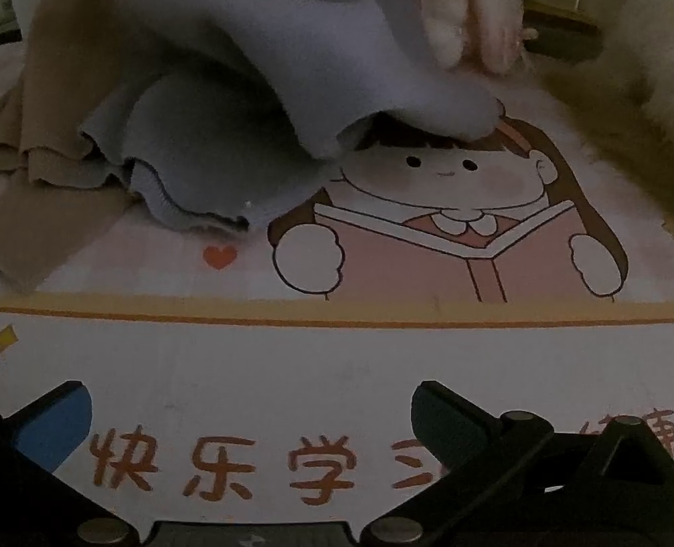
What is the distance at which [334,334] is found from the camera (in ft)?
0.700

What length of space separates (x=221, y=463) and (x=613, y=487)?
0.141 meters

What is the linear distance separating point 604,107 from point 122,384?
0.388 meters

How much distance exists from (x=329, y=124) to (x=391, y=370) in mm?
112

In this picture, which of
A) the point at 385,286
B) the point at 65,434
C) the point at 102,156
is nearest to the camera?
the point at 65,434

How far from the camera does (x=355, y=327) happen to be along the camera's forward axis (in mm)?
217

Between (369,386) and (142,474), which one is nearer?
(142,474)

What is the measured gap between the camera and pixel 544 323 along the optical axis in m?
0.227

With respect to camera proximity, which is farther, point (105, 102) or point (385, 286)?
point (105, 102)

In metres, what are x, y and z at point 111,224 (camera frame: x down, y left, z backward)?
(-0.026, 0.117, -0.243)

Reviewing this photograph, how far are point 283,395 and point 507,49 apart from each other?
33.1 centimetres

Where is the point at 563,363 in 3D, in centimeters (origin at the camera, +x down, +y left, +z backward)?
(4.0, -10.5, -21.2)

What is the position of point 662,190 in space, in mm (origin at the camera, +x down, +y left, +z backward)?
(-57, -239, -303)

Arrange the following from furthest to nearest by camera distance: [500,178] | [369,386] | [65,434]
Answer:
[500,178] → [369,386] → [65,434]

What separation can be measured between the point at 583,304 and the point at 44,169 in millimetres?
306

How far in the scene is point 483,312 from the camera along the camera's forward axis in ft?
0.747

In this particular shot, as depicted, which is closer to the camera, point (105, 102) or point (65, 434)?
point (65, 434)

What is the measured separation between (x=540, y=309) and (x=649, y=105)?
0.716 ft

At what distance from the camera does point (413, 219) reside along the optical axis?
0.264 m

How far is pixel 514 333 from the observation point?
0.221 metres

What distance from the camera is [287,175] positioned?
0.853 feet

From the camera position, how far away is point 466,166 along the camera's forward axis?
11.83 inches

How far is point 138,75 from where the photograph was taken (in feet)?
0.973
